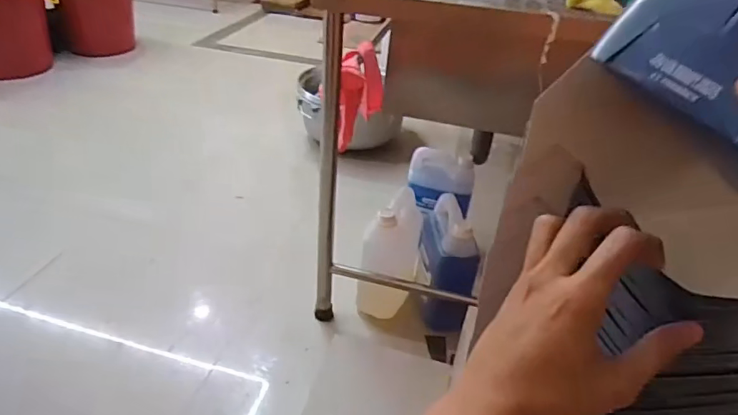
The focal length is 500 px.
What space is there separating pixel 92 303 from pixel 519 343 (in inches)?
59.05

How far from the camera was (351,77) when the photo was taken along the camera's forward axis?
1.00 m

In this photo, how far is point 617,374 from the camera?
279 mm

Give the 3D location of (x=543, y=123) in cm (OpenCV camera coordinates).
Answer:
(11.3, -5.5, 32.6)

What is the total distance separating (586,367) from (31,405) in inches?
54.32

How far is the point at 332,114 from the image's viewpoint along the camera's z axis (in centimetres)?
97.7

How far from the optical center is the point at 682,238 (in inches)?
14.85

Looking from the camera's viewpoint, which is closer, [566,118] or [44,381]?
[566,118]

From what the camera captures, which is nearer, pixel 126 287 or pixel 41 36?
pixel 126 287

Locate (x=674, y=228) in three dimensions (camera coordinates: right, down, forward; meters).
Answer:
(0.224, 0.015, 0.377)

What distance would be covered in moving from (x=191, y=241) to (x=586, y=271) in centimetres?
169.3

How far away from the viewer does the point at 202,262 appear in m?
1.79

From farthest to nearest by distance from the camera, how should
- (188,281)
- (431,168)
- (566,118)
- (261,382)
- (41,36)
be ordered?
(41,36) → (188,281) → (431,168) → (261,382) → (566,118)

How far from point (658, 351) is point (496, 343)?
0.09 m

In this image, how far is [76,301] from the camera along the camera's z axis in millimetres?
1441

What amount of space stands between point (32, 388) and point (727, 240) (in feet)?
4.71

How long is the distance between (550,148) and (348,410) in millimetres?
720

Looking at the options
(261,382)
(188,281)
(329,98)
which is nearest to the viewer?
(329,98)

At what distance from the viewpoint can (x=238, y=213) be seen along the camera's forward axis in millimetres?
2028

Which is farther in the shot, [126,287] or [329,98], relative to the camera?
[126,287]

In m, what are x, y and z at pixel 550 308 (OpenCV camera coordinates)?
(0.097, 0.054, 0.274)

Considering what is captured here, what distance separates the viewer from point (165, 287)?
5.352 ft

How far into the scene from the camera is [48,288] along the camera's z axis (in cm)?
140.1
